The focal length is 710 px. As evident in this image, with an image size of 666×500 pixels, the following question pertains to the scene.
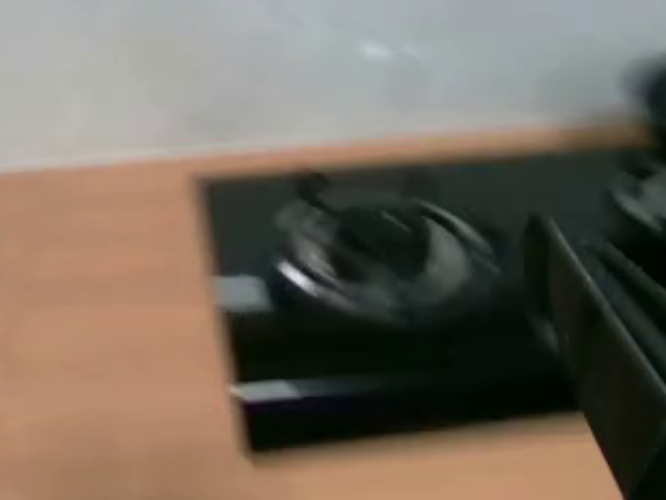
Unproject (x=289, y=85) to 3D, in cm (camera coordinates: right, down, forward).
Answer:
(-5.4, -20.1, 86.1)

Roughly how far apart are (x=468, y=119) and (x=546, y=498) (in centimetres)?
56.8

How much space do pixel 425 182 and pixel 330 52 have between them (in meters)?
0.192

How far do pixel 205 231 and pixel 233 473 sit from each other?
0.297 meters

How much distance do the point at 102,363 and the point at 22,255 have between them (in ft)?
0.604

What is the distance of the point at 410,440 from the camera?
0.527 metres

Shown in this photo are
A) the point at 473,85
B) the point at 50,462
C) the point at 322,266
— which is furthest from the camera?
the point at 473,85

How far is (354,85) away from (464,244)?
28.0 cm

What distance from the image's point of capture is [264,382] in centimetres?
55.9

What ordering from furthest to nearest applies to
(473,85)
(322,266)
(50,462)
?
(473,85) → (322,266) → (50,462)

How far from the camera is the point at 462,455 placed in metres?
0.524

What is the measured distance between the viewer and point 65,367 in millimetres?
551

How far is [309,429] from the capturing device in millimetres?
525

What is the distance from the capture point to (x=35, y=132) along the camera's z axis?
801 millimetres

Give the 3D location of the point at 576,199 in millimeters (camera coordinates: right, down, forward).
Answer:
(258, -55, 817)

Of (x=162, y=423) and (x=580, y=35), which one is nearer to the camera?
(x=162, y=423)

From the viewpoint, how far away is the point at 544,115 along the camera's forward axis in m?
0.988

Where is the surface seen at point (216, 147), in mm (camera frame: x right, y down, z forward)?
(-147, -130, 882)

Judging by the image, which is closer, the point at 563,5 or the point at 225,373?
the point at 225,373

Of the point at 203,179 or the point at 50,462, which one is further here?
the point at 203,179

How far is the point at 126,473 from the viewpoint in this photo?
0.475 m

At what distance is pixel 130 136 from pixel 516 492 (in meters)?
0.585

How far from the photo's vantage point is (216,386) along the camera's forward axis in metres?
0.549
